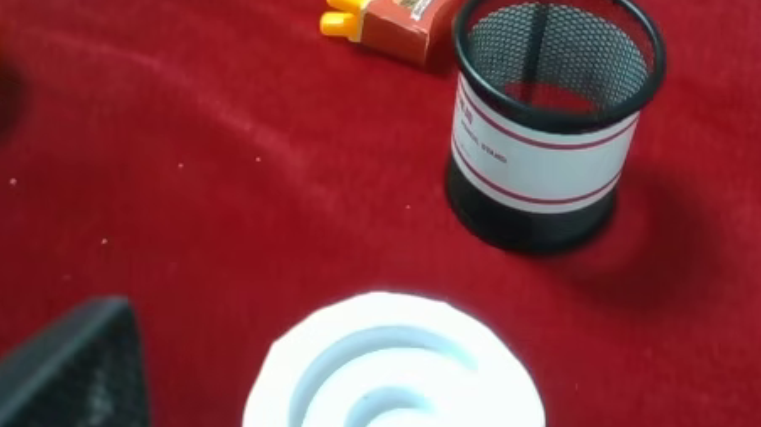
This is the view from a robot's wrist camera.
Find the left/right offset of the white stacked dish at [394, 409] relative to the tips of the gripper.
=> Left by 4.3 centimetres.
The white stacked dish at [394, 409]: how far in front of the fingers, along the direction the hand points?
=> About 20.7 centimetres.
